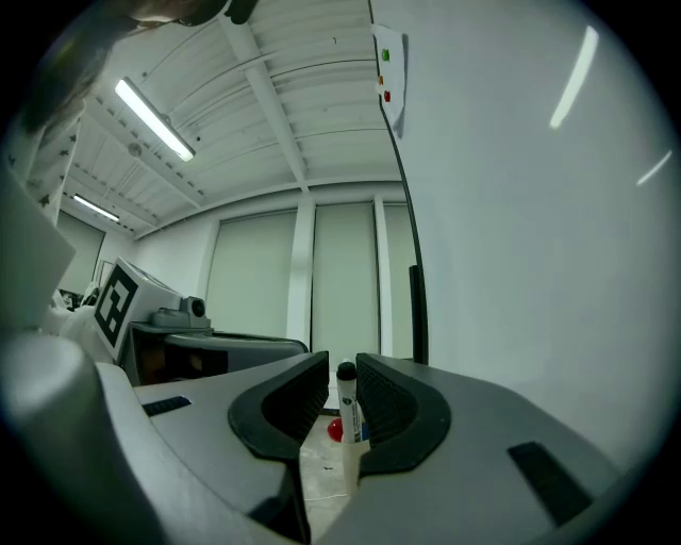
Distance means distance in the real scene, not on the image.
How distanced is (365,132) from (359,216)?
1026mm

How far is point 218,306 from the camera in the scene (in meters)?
2.013

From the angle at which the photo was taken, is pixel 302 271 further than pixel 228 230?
No

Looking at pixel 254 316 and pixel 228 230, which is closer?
pixel 254 316

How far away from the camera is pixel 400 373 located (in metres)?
0.065

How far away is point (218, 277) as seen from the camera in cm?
212.7

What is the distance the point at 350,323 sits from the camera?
1786 mm

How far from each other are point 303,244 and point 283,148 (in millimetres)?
1146

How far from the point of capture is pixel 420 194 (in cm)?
20.0

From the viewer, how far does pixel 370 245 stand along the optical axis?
6.441 ft

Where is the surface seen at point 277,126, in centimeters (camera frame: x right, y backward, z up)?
(-65.3, -123.6, 147.2)

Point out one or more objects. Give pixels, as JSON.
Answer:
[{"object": "white marker", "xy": [348, 420]}]

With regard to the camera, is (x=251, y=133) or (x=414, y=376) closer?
(x=414, y=376)

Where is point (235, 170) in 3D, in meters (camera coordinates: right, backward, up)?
(-1.528, -1.853, 1.451)

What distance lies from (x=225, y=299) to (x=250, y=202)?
1525 mm

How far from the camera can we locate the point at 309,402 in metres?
0.073

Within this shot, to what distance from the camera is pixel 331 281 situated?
6.294ft

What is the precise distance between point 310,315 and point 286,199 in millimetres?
1630
